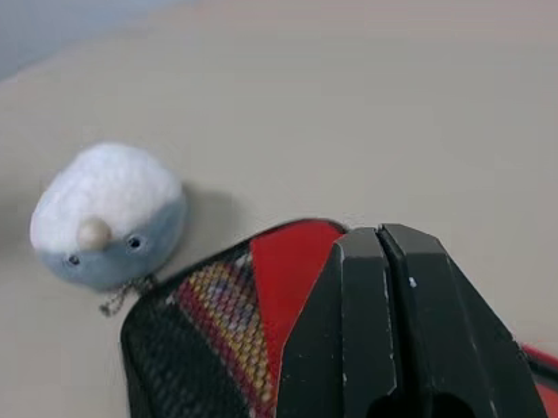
width across the fluffy pale blue-white pompom - 0.07 metres.
